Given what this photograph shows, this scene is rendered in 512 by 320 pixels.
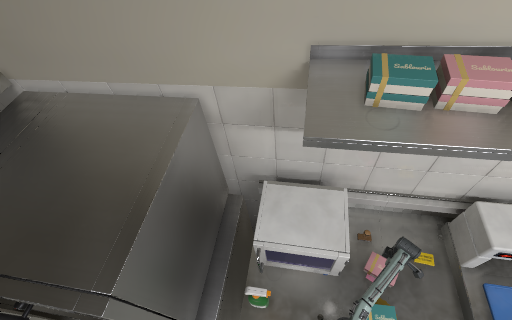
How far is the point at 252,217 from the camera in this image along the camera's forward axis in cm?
169.6

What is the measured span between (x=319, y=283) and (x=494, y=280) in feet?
2.212

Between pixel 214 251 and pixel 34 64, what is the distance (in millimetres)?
1045

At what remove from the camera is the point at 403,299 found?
42.74 inches

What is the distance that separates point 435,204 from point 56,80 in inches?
64.22

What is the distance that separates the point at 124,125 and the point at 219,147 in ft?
1.306

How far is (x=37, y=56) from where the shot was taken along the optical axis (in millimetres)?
914

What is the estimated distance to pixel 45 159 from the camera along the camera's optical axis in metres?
0.818

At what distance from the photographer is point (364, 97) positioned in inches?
24.59

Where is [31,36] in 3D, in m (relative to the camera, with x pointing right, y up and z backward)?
(-0.725, 0.399, -0.850)

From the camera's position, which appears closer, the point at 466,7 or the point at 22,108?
the point at 466,7

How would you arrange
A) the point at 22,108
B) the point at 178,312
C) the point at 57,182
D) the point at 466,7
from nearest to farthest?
the point at 466,7 → the point at 57,182 → the point at 178,312 → the point at 22,108

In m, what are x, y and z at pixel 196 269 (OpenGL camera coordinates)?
(-0.236, -0.435, -1.046)

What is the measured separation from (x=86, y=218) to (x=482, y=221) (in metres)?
1.303

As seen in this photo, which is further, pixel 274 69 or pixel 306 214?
pixel 306 214

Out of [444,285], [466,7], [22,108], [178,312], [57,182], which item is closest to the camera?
[466,7]

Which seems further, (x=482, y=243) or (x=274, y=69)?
(x=482, y=243)

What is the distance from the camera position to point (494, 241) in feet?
3.006

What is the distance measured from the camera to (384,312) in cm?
102.8

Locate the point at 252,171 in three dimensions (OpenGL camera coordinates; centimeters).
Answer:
(-1.7, -5.5, -126.6)

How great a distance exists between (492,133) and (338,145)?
0.301 meters

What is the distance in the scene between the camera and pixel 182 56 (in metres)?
0.815

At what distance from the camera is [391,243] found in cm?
122.5
